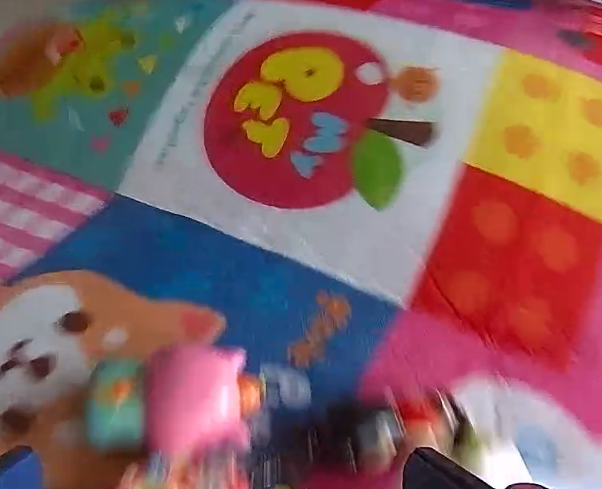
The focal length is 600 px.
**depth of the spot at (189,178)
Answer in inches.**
About 15.1 inches.

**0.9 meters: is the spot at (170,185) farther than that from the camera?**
No

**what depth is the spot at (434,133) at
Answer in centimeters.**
About 35.9 centimeters.

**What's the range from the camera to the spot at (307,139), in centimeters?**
Around 37.4 centimeters.

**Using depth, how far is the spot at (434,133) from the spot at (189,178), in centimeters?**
Straight line: 15.9 centimeters.

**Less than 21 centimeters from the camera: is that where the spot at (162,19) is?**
No

